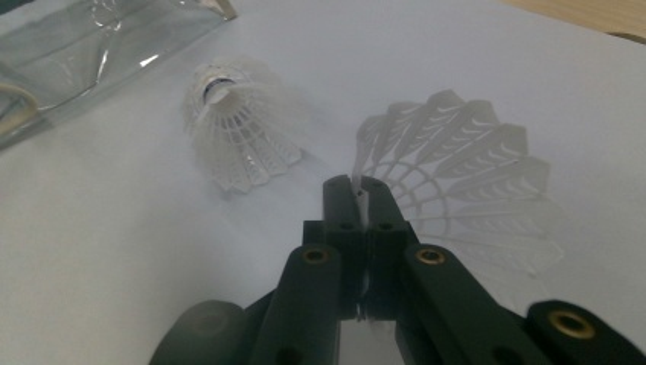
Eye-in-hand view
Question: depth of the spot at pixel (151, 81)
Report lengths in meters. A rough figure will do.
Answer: 0.27 m

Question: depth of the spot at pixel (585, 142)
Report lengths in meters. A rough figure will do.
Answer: 0.18 m

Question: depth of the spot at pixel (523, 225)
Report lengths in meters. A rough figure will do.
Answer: 0.12 m

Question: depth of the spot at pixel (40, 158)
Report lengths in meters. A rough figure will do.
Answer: 0.24 m

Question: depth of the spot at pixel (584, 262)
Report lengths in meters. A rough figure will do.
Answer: 0.14 m

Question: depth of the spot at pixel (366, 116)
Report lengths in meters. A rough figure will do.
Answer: 0.21 m

